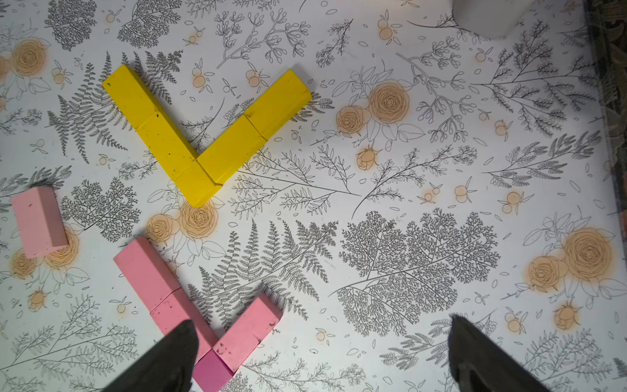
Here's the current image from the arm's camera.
Less than 10 cm between the lens and pixel (190, 87)?
nope

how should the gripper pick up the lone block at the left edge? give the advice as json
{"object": "pink block", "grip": "pinch it by two opposite sides", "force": "gentle", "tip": "lift straight up so it doesn't drag the cloth"}

Determine whether the floral cloth at (465, 135) is located at a distance greater than 10 cm from the camera.
yep

What distance separates pixel (246, 207) from the camera? Give it in cm.
25.7

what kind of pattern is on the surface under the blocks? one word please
floral

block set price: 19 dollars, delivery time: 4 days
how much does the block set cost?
the block set costs 19 dollars.

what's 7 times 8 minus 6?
it's 50

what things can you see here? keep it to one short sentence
there are yellow blocks, pink blocks, a patterned tablecloth, part of a pale grey object at the top and dark gripper fingers at the bottom.

